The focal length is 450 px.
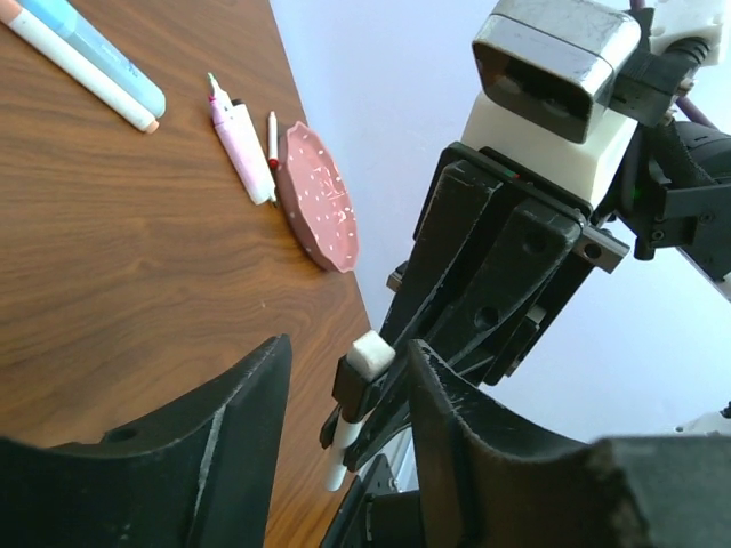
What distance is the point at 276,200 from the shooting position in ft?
1.556

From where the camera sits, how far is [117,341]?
0.241m

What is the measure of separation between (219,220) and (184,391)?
5.87 inches

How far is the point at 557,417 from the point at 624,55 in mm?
644

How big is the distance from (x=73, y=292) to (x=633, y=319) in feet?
2.135

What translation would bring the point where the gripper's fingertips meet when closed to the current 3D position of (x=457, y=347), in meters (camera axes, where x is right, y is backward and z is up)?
(0.040, -0.022, -0.002)

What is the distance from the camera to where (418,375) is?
123mm

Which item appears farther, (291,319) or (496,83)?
(291,319)

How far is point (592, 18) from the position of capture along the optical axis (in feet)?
0.398

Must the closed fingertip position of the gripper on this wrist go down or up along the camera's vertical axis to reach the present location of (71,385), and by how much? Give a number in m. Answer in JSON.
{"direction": "down", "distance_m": 0.027}

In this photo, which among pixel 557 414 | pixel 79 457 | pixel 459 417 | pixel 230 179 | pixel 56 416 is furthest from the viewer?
pixel 557 414

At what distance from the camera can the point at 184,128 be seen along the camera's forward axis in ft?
1.169

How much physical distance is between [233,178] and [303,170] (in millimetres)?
161

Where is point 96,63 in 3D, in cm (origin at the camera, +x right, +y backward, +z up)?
(-16.8, -26.8, 13.0)

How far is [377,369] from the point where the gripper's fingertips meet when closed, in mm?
16

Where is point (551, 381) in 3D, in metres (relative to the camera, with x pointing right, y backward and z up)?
(0.266, -0.661, -0.156)

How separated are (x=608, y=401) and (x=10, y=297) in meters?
0.692

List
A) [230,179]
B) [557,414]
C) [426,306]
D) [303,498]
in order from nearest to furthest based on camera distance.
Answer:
[426,306], [303,498], [230,179], [557,414]

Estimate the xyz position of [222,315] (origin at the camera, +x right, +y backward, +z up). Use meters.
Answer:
(-0.113, -0.334, -0.029)

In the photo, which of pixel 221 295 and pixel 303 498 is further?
pixel 303 498

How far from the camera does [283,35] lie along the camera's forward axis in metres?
0.672

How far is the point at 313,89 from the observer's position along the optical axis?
70.7 cm

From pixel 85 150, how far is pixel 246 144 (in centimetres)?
18.0

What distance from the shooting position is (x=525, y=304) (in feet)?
0.581

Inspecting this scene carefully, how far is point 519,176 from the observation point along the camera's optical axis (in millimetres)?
170

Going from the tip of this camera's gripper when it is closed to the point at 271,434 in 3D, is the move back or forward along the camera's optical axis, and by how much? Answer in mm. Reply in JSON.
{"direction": "back", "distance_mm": 27}

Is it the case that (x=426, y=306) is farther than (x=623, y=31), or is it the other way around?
(x=426, y=306)
